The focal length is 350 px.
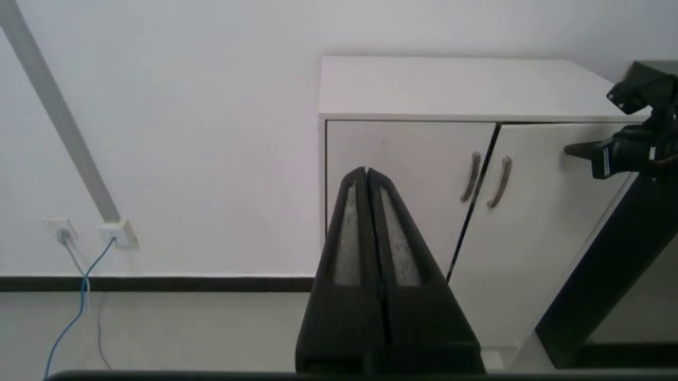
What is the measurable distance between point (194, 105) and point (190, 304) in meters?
0.613

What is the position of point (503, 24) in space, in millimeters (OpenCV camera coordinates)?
(292, -303, 615)

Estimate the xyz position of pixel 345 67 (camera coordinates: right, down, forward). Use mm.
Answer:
(11, -211, 575)

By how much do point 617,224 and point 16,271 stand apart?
59.61 inches

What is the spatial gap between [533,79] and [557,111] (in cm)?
12.8

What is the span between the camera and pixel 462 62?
1.988 feet

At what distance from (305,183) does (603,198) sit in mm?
562

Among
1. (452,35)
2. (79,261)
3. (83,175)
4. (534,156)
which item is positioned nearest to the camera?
(534,156)

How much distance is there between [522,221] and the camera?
0.564 meters

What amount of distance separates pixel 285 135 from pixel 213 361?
620 mm

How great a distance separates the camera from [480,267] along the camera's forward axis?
63.3 centimetres

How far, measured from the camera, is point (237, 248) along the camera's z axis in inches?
37.20

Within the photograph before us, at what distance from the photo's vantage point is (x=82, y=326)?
38.12 inches

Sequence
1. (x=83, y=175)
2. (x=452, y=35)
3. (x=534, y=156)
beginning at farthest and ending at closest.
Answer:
(x=83, y=175), (x=452, y=35), (x=534, y=156)

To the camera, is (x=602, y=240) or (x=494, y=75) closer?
(x=494, y=75)

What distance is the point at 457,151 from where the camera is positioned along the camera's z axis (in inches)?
18.71

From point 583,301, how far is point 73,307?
4.396ft

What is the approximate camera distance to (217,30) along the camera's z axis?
0.606 meters

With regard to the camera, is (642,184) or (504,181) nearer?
(504,181)

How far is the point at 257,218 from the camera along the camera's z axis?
88.0 cm

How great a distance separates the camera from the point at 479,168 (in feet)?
1.613

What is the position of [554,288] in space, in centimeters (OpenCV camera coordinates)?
(41.8, 18.1, 67.2)

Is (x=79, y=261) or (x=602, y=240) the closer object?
(x=602, y=240)
